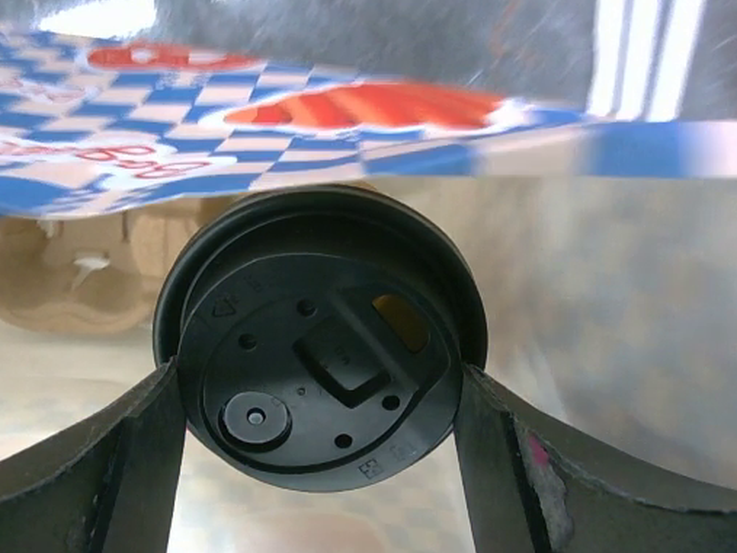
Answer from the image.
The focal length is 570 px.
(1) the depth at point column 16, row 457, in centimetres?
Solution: Point column 16, row 457 sits about 8.4 centimetres away.
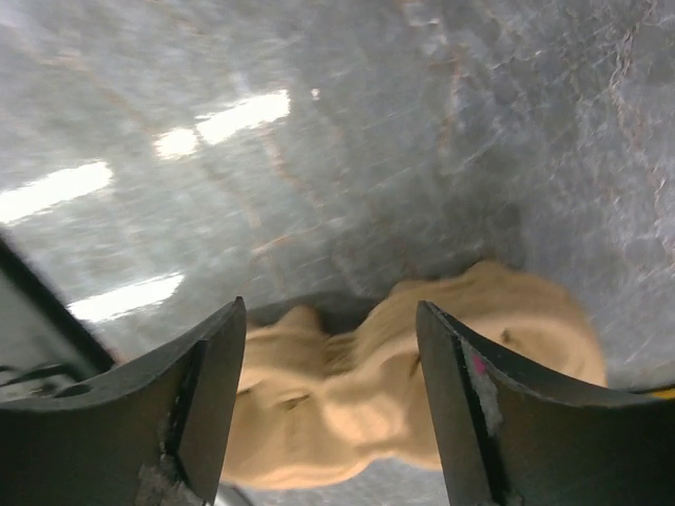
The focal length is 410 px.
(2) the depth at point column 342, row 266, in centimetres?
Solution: Point column 342, row 266 sits about 23.0 centimetres away.
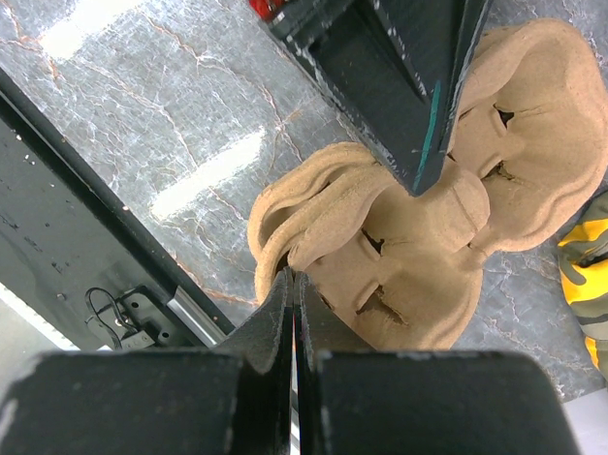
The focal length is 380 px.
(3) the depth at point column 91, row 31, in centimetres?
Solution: Point column 91, row 31 sits about 24.4 centimetres away.
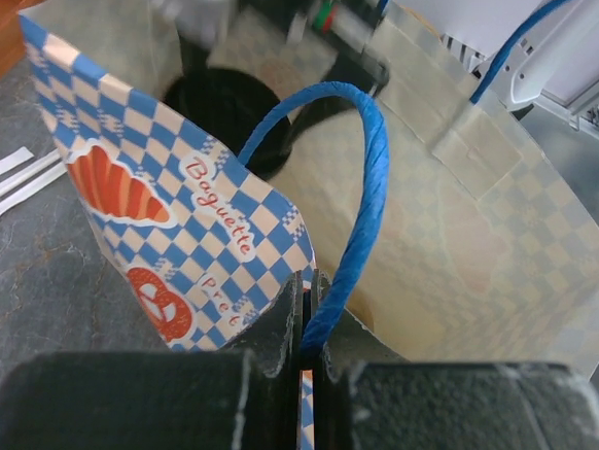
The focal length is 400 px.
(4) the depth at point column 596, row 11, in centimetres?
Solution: Point column 596, row 11 sits about 34.9 centimetres away.
